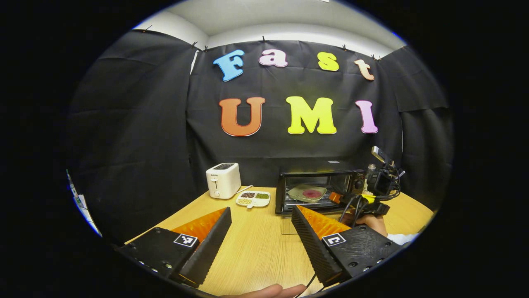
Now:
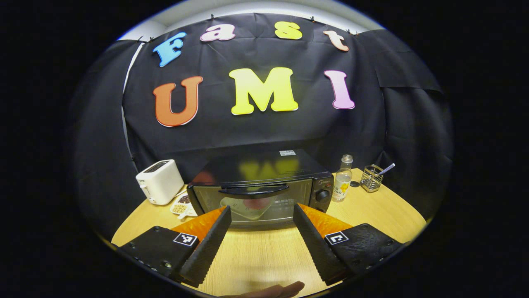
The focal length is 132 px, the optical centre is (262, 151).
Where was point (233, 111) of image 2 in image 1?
[289, 131]
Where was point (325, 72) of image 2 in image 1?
[356, 102]
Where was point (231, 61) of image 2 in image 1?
[286, 88]
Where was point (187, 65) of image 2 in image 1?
[249, 85]
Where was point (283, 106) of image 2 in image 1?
[326, 130]
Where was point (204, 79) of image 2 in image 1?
[266, 100]
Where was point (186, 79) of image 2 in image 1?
[251, 98]
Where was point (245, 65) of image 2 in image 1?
[297, 93]
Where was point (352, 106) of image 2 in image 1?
[376, 130]
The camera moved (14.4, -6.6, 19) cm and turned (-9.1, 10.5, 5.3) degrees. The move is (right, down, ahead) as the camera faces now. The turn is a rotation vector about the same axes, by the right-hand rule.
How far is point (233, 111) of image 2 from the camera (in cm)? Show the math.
Same point in image 1: (289, 131)
Lens distortion: too large to triangulate
Estimated depth ≈ 60.3 cm
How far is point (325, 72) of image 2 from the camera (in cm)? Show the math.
Same point in image 1: (356, 102)
Lens distortion: too large to triangulate
Estimated depth ≈ 56.6 cm
